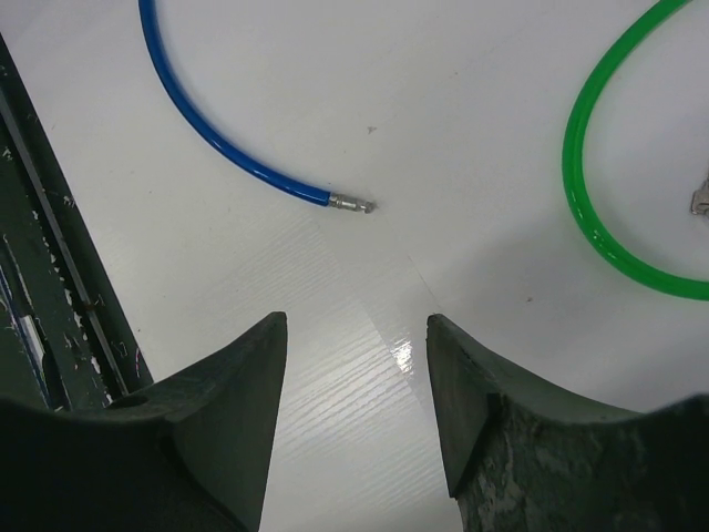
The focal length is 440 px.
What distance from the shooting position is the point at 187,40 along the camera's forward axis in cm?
38.8

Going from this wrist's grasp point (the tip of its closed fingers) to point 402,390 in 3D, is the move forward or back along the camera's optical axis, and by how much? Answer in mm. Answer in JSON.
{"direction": "forward", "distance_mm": 163}

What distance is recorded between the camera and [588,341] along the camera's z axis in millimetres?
285

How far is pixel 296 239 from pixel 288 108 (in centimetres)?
11.0

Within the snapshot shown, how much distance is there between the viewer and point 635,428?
0.137 ft

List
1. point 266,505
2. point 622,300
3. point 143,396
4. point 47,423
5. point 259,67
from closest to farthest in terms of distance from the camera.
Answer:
point 47,423 < point 143,396 < point 622,300 < point 266,505 < point 259,67

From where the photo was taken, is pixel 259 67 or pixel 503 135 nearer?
pixel 503 135

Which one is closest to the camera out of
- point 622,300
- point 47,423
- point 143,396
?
point 47,423

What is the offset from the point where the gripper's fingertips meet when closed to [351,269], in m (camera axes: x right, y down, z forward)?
(-0.004, -0.019, 0.180)

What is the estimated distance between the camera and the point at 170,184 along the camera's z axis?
37.9 centimetres

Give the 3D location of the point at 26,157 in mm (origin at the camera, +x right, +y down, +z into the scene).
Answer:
(-335, -114, 432)

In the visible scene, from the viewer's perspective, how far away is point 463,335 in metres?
0.12

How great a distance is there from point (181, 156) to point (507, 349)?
31.1 centimetres

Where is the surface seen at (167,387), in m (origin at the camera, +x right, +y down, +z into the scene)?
(-0.037, 0.023, 0.085)

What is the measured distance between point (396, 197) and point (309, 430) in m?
0.19

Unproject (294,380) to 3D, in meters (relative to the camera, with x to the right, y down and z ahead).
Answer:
(-0.049, 0.084, 0.334)

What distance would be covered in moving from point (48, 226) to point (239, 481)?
1.418 feet

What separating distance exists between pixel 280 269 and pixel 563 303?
208 mm

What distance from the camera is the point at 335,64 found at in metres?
0.35

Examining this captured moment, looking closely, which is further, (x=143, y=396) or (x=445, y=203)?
(x=445, y=203)

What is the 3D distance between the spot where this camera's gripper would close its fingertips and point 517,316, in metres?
0.18

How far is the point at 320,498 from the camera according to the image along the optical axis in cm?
32.1

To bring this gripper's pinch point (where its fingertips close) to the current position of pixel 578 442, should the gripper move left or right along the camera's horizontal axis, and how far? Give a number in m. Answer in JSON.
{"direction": "right", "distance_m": 0.026}

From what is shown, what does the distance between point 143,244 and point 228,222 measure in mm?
86

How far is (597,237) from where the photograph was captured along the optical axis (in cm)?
28.0

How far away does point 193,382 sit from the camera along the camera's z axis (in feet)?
0.28

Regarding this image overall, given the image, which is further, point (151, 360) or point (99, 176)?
point (99, 176)
